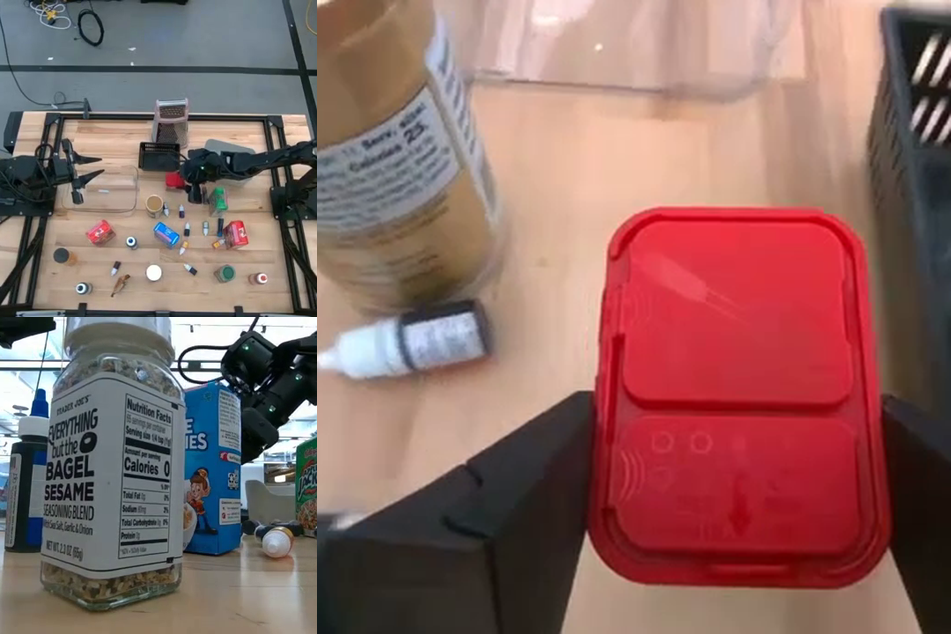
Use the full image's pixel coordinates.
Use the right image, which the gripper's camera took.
Question: Distance and direction, both horizontal and vertical, from the gripper's aim to the gold label seen at 343,146? I need it in mm.
Answer: left: 78 mm and up: 45 mm

Question: In the wrist image, what vertical offset does the red-lidded jar seen at 738,402 have from the end effector's pointing axis? I need it in mm.
Answer: up: 8 mm

Question: In gripper-forward terms, how far away is the tiny dropper bottle seen at 406,338 from the tips? I need it in mm.
Answer: 62 mm

Question: For alignment with the tiny dropper bottle seen at 406,338, would you move the gripper left or right?
Answer: left

